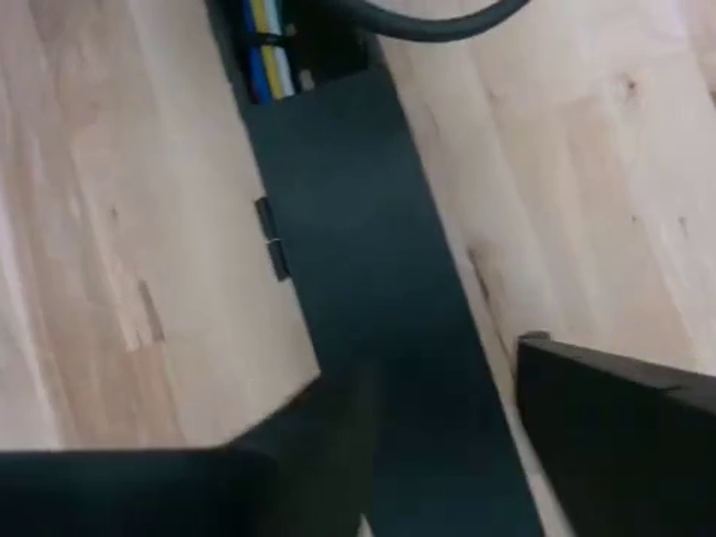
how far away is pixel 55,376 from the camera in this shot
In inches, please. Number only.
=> 8.6
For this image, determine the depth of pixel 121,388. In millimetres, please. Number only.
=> 214
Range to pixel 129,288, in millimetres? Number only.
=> 216
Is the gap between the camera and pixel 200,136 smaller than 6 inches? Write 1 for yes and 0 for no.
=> 0
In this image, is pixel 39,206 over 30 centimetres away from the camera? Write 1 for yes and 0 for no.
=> 0
